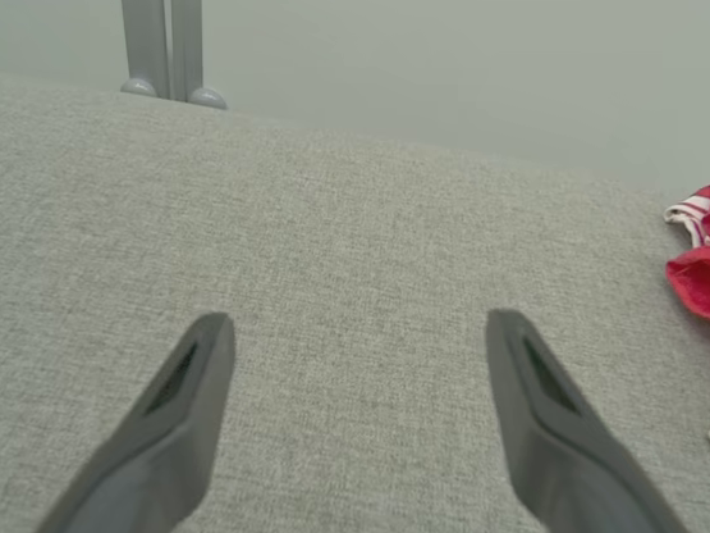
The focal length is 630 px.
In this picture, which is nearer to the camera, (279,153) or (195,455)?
(195,455)

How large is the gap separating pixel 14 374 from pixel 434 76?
51.4 cm

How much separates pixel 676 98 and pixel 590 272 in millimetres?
423

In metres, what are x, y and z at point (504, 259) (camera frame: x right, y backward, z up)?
(0.061, -0.259, 0.003)

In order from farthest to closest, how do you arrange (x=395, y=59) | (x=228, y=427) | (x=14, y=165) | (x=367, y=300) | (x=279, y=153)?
(x=395, y=59), (x=279, y=153), (x=14, y=165), (x=367, y=300), (x=228, y=427)

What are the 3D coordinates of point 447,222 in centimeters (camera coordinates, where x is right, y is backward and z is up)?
(4.0, -27.7, 1.9)

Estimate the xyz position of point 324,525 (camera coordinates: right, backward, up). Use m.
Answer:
(-0.007, -0.156, -0.064)

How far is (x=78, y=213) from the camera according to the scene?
0.778 ft

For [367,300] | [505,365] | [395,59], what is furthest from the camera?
[395,59]

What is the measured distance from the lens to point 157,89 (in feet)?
2.132

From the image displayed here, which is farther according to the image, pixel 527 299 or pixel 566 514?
pixel 527 299

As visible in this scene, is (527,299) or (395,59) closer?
(527,299)

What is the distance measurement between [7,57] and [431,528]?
2.202ft

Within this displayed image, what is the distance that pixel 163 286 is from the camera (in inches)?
8.36

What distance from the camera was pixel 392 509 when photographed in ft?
0.532

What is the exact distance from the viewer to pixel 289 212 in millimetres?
263

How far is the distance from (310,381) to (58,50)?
0.583m

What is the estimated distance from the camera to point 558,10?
56.2cm

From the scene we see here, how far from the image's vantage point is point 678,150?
2.059 feet

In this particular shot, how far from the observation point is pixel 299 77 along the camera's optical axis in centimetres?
62.7

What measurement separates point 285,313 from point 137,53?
1.682 feet

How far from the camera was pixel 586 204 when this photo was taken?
12.45 inches

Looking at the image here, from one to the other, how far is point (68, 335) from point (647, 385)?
188 mm
